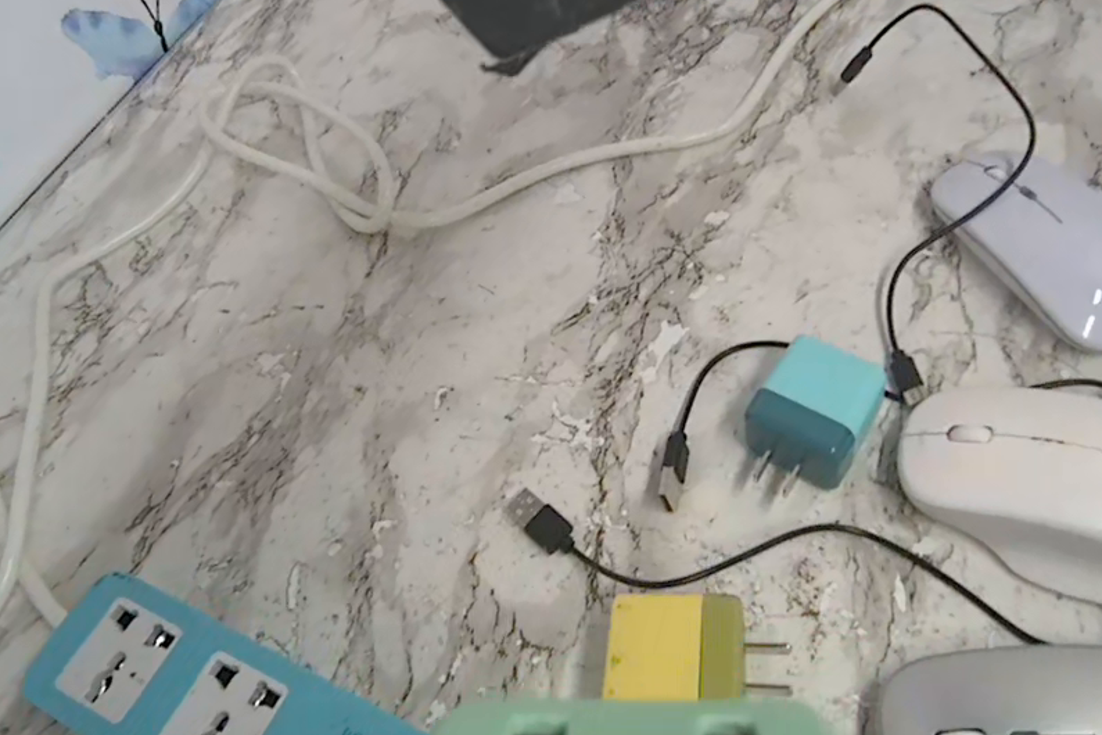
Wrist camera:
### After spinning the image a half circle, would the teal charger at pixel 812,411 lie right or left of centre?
left

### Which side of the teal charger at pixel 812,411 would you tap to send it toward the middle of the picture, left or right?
right

